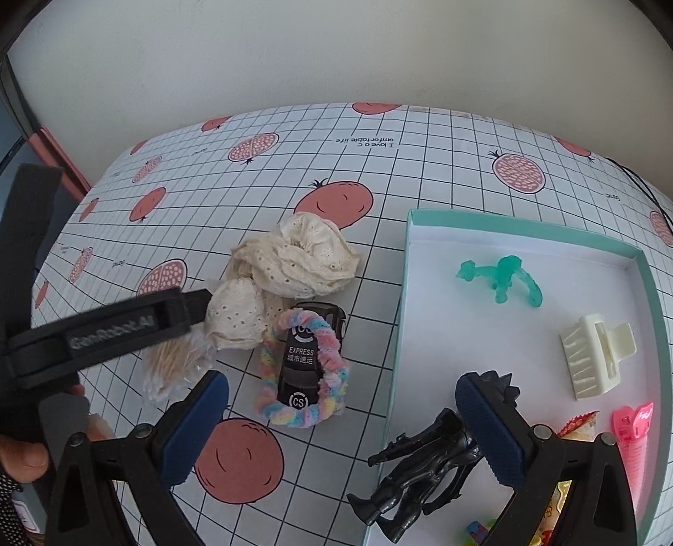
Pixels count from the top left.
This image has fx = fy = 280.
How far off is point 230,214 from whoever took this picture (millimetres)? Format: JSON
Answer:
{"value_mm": 259}
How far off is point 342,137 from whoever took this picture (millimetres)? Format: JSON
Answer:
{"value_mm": 297}
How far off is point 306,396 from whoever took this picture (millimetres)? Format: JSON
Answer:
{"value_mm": 139}
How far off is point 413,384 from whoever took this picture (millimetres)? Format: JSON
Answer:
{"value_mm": 145}
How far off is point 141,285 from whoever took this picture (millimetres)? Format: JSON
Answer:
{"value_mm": 237}
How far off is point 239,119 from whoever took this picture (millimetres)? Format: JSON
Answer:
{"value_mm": 391}
